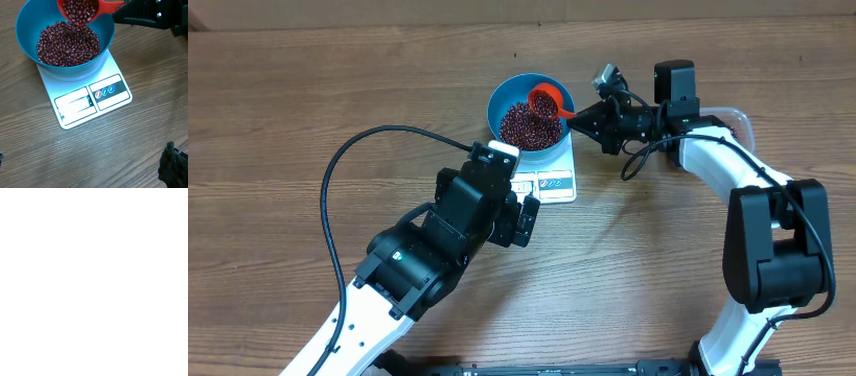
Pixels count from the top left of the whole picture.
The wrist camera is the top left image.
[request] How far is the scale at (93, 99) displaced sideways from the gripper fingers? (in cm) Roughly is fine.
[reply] 2 centimetres right
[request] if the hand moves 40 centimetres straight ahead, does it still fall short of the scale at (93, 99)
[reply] No
